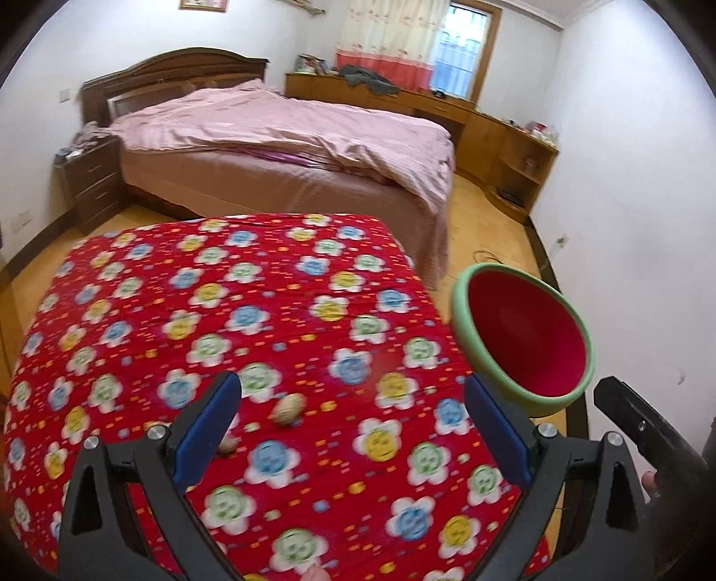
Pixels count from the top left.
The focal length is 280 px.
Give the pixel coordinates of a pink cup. pink cup not found
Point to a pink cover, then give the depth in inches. column 287, row 134, 36.4 in
